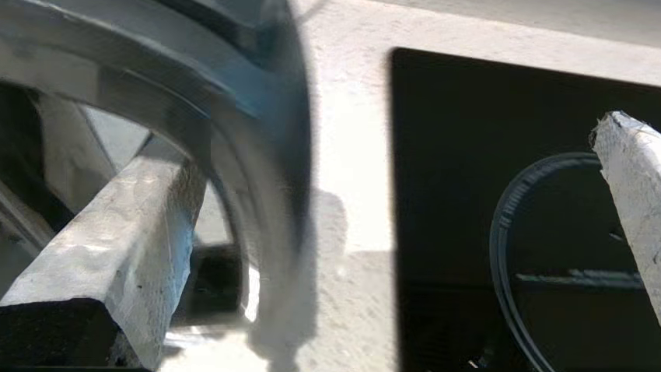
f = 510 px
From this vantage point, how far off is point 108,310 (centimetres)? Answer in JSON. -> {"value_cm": 7.5}
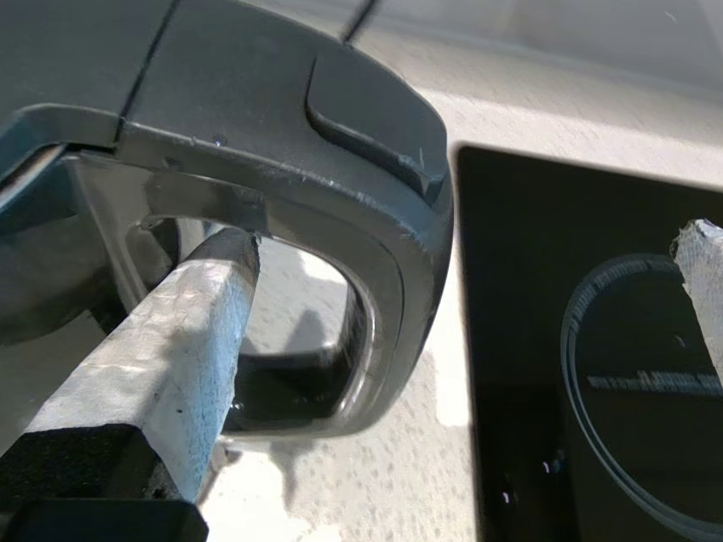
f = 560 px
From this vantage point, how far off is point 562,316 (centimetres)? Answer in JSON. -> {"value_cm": 35.1}
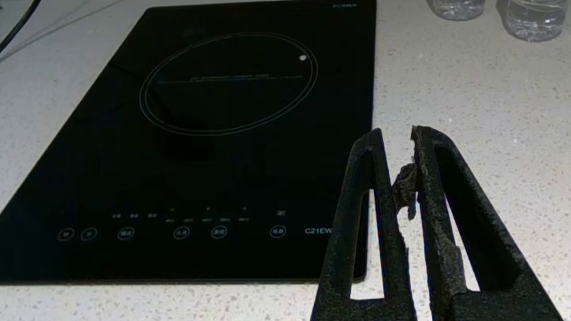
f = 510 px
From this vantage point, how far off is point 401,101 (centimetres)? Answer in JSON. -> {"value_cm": 48.7}
